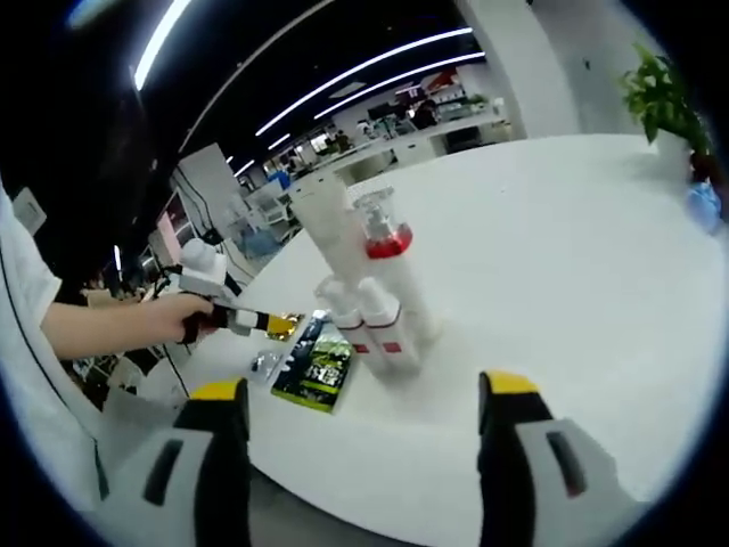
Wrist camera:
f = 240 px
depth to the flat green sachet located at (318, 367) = 287 millimeters
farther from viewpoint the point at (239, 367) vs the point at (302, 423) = the point at (239, 367)
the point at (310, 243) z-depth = 722 millimeters
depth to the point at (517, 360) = 179 millimeters
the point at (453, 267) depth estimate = 334 millimeters
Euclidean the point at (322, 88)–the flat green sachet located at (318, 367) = 5209 millimeters
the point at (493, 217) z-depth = 390 millimeters
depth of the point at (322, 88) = 3727 millimeters
